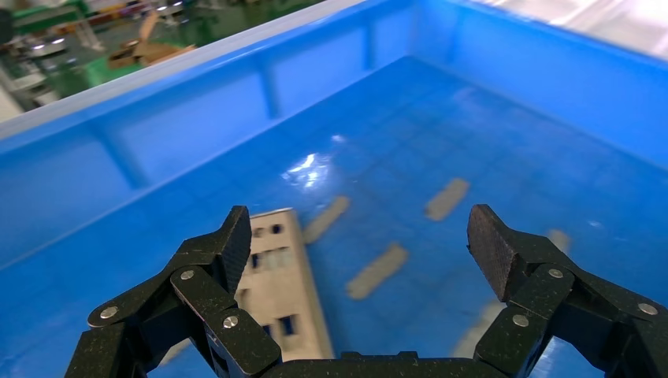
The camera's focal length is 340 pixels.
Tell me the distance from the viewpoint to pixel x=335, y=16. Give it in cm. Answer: 28.4 cm
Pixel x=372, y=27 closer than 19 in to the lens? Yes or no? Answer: yes
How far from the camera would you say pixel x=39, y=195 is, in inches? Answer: 7.8 in
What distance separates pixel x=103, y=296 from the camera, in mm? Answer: 194 mm
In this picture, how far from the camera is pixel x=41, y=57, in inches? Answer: 100.0 in
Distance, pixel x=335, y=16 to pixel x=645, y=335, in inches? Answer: 11.1 in
